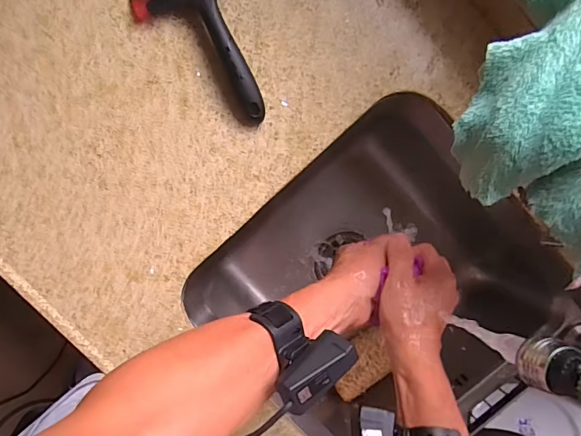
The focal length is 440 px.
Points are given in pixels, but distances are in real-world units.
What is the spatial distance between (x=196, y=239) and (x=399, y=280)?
0.736 feet

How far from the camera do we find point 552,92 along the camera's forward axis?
0.287m

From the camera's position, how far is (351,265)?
1.486 feet

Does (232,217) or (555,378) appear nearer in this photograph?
(555,378)

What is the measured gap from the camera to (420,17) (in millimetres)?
491

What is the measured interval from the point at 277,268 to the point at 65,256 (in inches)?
13.17

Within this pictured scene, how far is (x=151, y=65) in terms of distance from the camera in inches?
18.23

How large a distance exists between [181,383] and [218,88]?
0.311 m

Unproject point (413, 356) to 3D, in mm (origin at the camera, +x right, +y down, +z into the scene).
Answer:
(110, 126, 401)

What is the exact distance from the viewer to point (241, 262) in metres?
0.692

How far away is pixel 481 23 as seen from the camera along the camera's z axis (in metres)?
0.493

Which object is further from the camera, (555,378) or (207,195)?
(207,195)

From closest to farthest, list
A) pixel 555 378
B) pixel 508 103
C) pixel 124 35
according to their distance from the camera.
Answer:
pixel 555 378 < pixel 508 103 < pixel 124 35

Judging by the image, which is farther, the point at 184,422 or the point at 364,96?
the point at 364,96

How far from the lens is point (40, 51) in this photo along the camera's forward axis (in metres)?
0.452

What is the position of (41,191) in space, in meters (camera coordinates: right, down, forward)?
(-0.280, -0.029, 0.468)

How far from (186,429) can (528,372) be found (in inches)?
9.00

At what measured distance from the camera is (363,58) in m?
0.486

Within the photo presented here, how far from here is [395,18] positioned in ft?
1.589

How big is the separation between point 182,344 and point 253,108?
0.848 feet

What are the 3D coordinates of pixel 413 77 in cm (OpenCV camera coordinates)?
(13.1, -15.1, 49.4)

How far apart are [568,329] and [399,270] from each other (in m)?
0.297

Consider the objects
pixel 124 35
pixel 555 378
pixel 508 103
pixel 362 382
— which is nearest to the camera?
pixel 555 378
